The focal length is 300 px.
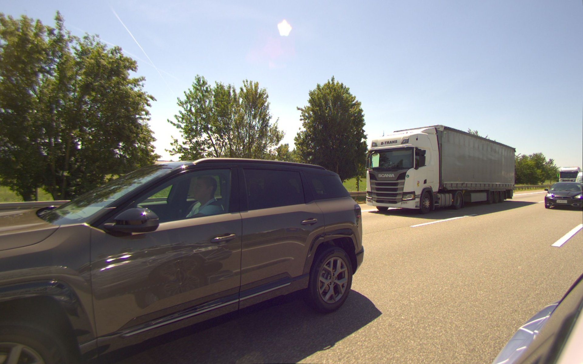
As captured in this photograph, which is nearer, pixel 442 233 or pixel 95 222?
pixel 95 222

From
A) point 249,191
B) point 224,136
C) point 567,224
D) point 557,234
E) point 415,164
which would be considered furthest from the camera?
point 224,136

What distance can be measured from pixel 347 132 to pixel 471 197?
1122cm

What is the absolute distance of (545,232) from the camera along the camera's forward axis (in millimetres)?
8559

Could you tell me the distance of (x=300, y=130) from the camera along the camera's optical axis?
26723mm

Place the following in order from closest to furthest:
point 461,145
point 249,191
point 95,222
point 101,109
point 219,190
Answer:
point 95,222, point 219,190, point 249,191, point 101,109, point 461,145

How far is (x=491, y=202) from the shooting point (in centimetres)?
1927

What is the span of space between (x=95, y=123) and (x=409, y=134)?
47.4ft

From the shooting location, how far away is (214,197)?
2.52 meters

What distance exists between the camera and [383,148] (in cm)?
1410

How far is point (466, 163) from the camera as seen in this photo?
1648 centimetres

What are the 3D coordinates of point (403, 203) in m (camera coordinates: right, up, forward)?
(5.07, -1.05, 13.23)

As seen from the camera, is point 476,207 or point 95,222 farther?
point 476,207

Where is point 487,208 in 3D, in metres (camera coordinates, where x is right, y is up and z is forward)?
(10.40, -1.48, 15.69)

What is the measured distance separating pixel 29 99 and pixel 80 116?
4.28 metres

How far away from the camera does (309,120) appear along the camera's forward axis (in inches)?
1094

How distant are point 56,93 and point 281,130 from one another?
527 inches

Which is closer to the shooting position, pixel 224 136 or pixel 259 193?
pixel 259 193

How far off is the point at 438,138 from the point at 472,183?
14.9 ft

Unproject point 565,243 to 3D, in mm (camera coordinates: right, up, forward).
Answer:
(6545, -1464, 7089)

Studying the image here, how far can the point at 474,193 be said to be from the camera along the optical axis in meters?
17.4

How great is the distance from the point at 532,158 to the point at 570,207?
208 feet

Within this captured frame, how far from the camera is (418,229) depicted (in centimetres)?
892
